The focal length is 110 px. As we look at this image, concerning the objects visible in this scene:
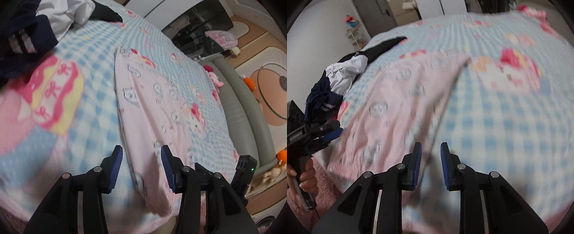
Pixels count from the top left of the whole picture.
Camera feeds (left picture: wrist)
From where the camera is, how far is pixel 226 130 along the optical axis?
0.69 metres

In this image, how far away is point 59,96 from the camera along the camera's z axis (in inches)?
4.17

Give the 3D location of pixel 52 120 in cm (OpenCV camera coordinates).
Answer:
(-9.8, 0.1, 9.5)

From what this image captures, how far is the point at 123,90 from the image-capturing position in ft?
0.63

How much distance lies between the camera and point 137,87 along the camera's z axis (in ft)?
0.74

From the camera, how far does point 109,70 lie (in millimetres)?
189

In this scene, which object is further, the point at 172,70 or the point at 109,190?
the point at 172,70

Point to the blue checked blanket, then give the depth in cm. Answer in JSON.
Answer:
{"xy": [93, 75], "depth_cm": 16.3}

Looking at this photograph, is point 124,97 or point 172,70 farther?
point 172,70

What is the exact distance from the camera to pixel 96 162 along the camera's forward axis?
115mm

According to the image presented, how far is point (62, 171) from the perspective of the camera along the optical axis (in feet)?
0.25

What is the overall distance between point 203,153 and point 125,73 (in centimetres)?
33.3

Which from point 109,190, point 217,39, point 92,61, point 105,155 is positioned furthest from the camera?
point 217,39

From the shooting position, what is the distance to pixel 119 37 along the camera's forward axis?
0.32 m

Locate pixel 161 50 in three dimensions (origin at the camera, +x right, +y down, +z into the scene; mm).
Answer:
(130, -425, 581)

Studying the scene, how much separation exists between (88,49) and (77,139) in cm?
17.3

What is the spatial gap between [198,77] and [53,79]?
39.45 inches

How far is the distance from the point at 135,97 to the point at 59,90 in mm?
135
